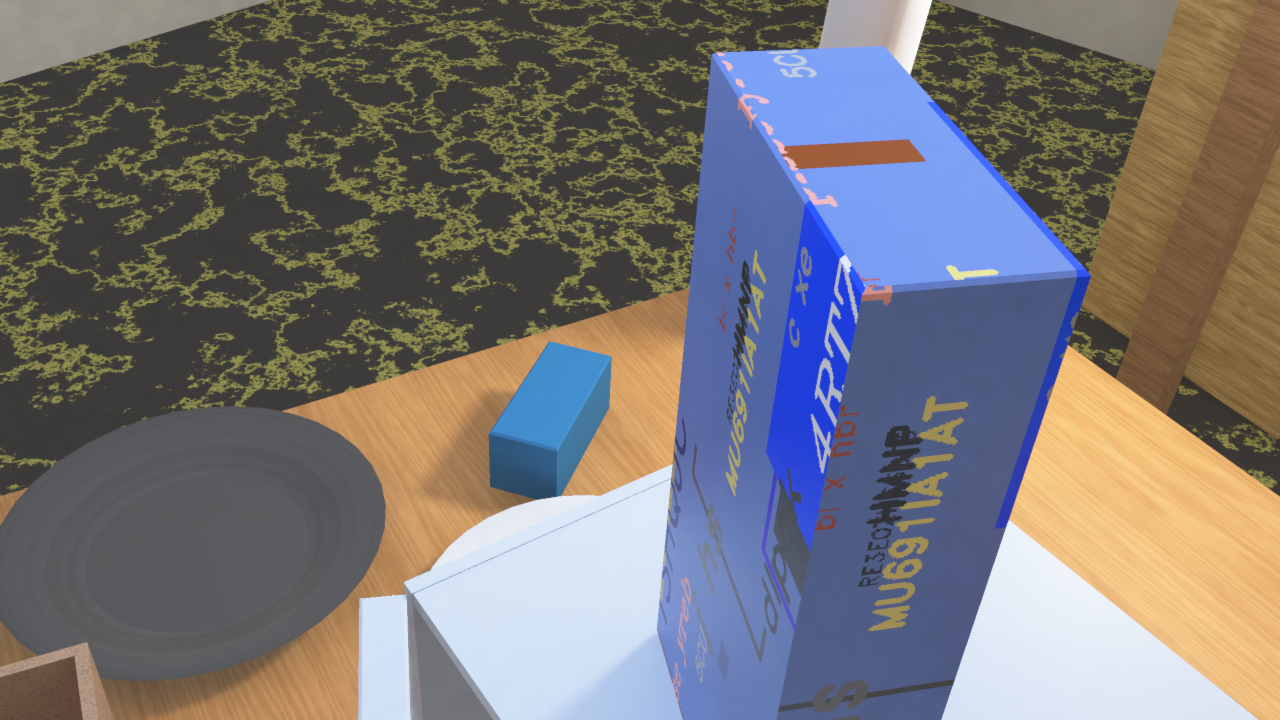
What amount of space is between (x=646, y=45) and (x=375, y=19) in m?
0.719

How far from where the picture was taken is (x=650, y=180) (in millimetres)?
2598

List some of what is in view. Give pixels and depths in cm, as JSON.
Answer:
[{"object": "block", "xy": [550, 422], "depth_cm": 75.1}]

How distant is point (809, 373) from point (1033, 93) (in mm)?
3080

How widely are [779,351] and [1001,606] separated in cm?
19.1

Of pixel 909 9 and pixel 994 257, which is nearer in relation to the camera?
pixel 994 257

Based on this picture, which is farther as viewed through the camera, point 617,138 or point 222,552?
point 617,138

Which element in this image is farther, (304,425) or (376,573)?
(304,425)

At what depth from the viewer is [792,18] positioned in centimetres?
336.2

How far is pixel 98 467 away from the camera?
743 millimetres

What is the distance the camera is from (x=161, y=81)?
284.4 centimetres

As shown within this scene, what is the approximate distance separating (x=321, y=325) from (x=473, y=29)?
1.334 metres

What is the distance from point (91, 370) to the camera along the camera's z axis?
1.996m

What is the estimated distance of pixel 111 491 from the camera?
73.8cm

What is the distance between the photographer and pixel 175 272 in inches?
87.82

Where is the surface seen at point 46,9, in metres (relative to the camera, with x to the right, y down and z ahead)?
(-1.370, -0.809, 2.803)

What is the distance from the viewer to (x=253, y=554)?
0.710 metres

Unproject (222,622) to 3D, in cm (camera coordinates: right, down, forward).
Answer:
(-23.0, 14.5, 67.0)
